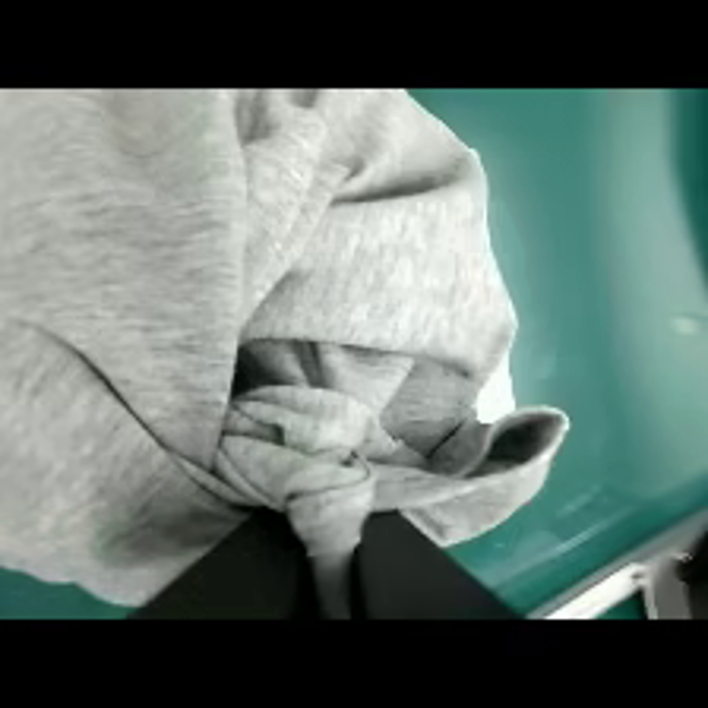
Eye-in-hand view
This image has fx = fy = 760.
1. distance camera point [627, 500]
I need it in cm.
About 58.7 centimetres.
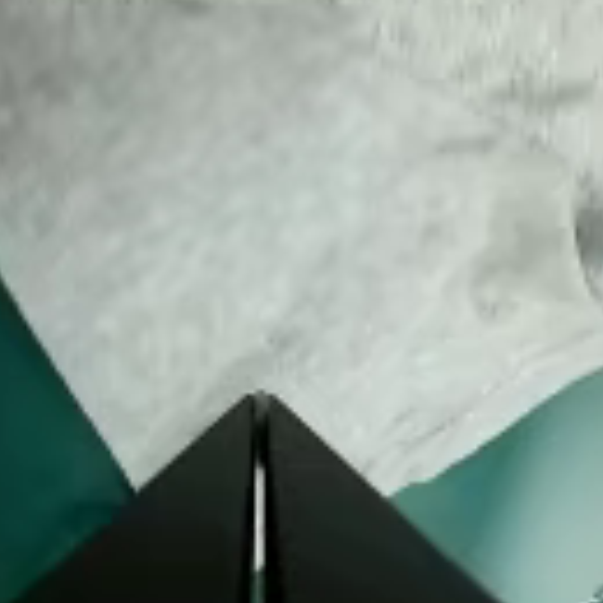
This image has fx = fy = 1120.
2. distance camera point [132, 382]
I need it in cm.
About 29.1 centimetres.
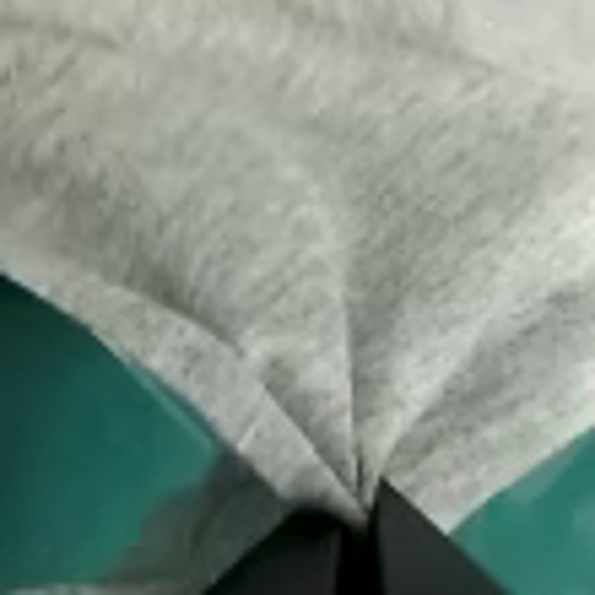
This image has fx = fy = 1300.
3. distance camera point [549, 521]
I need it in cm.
About 37.6 centimetres.
